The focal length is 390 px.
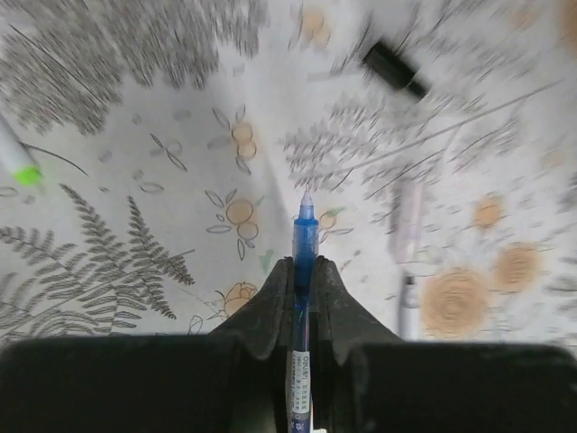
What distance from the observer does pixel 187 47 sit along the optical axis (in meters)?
0.175

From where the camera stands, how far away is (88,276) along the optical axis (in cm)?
18.3

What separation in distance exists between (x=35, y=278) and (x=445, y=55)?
0.221 metres

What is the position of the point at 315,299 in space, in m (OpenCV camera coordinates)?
(0.007, 0.021, 0.099)

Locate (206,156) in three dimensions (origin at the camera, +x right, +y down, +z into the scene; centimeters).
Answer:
(-3.8, -2.8, 18.2)

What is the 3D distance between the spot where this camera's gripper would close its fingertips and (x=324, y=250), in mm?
47

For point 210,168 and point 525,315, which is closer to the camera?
point 210,168

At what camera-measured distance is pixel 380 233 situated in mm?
197

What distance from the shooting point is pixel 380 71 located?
17.8 centimetres

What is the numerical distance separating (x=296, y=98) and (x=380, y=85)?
0.043m

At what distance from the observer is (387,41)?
0.606 feet

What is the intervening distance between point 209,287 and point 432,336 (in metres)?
0.124

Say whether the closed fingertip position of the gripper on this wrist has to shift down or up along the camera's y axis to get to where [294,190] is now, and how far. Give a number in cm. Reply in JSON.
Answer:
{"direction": "up", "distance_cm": 3.3}

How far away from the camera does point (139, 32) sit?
0.172 meters

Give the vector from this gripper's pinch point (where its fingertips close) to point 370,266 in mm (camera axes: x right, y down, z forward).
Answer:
(35, 6, 50)

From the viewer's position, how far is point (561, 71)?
0.650 ft

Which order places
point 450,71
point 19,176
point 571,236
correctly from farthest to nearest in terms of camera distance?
point 571,236, point 450,71, point 19,176

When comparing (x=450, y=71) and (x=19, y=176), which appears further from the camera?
(x=450, y=71)

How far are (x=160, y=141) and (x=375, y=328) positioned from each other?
138 millimetres

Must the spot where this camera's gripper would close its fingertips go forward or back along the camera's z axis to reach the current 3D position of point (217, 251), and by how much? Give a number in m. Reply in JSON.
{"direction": "forward", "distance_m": 0.040}

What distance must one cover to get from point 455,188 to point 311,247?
0.356 feet

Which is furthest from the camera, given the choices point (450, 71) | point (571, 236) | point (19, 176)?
point (571, 236)

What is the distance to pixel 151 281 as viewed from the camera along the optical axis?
0.187 meters

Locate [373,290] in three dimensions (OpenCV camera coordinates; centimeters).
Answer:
(4.5, 3.9, 20.1)

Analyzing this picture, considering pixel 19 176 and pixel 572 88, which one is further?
pixel 572 88

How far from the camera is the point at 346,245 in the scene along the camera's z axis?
0.643 ft

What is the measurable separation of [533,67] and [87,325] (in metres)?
0.258
